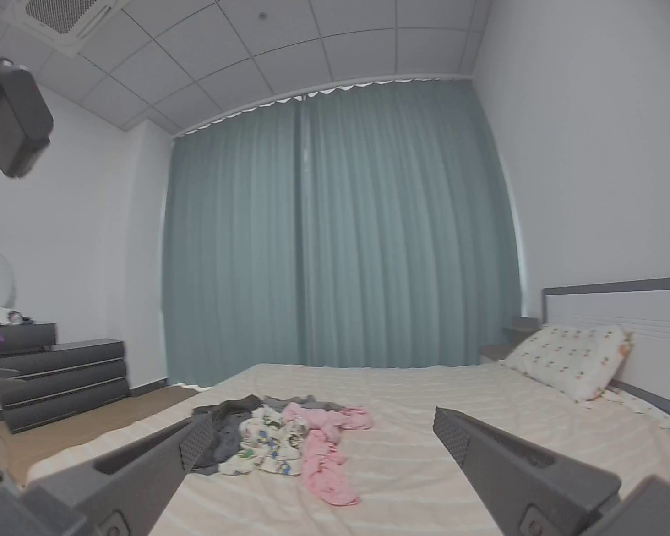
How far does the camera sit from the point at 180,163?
230.4 cm

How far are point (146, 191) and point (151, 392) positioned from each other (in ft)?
6.888

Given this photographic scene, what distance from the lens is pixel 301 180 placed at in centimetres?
197.6

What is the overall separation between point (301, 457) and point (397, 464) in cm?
25.1

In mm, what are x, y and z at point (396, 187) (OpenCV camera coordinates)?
(489, -640, 1828)

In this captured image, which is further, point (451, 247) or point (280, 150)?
point (280, 150)

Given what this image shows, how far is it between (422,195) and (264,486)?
1.940 m

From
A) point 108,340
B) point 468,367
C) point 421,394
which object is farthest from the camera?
point 108,340

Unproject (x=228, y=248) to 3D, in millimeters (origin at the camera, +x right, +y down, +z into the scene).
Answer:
(-953, -187, 2020)

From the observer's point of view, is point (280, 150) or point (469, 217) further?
point (280, 150)

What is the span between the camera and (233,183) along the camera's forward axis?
2.105m

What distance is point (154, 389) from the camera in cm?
182.2

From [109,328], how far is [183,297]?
2.794 ft

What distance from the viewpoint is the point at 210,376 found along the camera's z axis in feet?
6.262

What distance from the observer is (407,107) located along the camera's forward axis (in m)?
1.919

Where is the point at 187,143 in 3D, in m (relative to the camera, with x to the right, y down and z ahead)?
(-1.680, -1.511, 2.339)

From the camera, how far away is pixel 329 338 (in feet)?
5.746

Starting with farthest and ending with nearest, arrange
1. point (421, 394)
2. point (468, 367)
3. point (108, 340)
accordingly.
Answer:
1. point (108, 340)
2. point (468, 367)
3. point (421, 394)

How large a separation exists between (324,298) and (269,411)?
1197mm

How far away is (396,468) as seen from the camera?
457 millimetres

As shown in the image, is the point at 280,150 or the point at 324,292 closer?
the point at 324,292

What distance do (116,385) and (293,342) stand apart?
5.621 ft

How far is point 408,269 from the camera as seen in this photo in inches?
67.94
